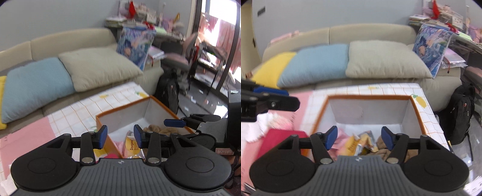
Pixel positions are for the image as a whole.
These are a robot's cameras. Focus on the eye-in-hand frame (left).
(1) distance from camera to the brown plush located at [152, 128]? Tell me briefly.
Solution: It's about 13.8 inches away.
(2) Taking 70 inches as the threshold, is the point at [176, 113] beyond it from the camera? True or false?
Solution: false
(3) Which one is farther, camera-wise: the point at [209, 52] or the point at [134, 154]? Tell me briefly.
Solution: The more distant is the point at [209, 52].
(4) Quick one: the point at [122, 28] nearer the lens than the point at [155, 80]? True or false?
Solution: false
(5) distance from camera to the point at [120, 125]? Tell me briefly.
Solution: Its depth is about 15.3 inches.
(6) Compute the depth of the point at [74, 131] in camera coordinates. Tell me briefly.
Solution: It's about 14.6 inches away.
